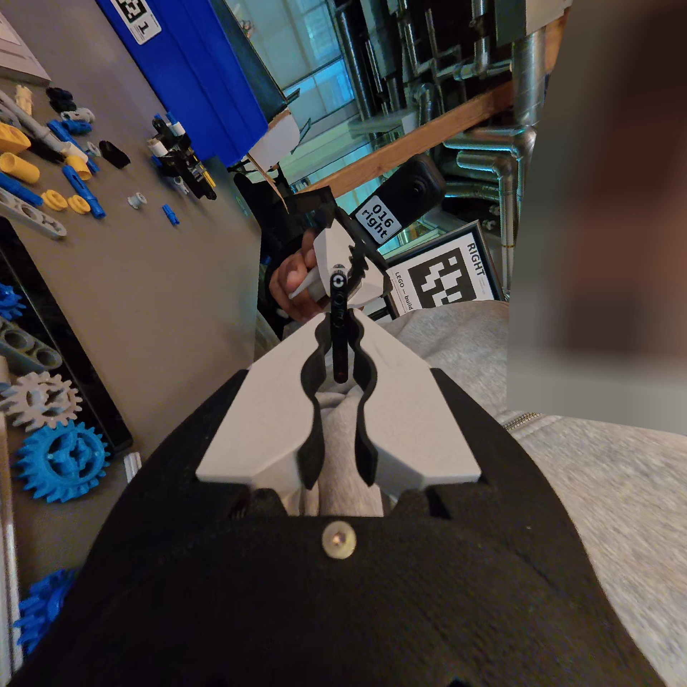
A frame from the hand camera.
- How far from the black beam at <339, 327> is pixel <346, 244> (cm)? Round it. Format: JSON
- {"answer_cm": 10}
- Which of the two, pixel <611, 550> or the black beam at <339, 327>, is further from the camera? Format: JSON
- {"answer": "pixel <611, 550>"}
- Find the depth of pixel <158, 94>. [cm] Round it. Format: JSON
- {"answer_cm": 34}
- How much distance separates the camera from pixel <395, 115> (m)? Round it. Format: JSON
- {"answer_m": 3.86}
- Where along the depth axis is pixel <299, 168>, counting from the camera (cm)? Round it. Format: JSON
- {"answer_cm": 499}
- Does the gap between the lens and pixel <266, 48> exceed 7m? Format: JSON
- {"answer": false}
